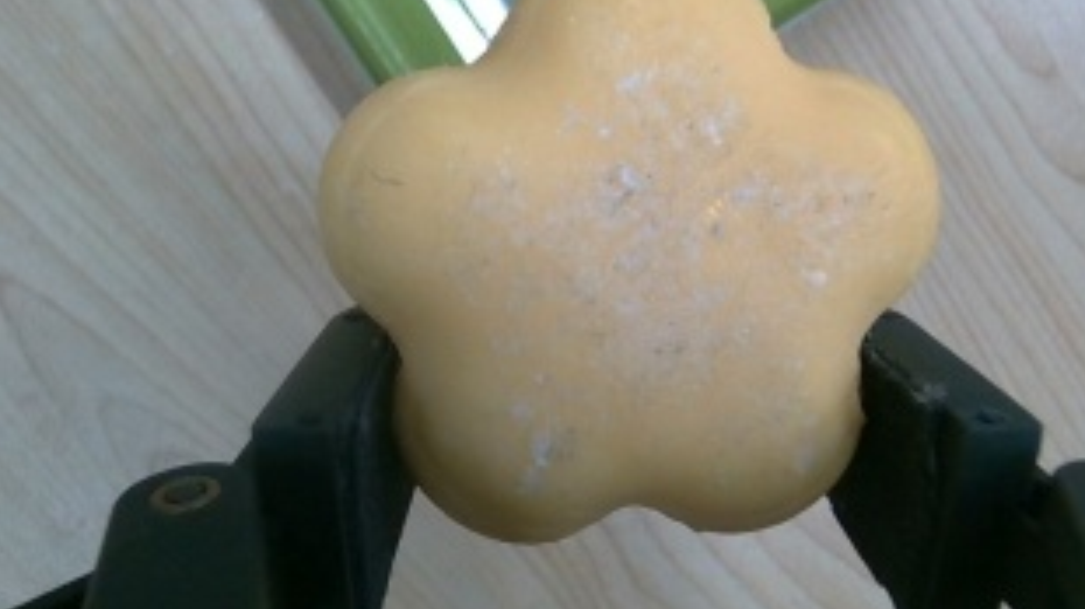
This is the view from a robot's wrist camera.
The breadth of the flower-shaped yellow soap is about 59 mm.
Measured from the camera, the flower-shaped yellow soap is 68 mm away.
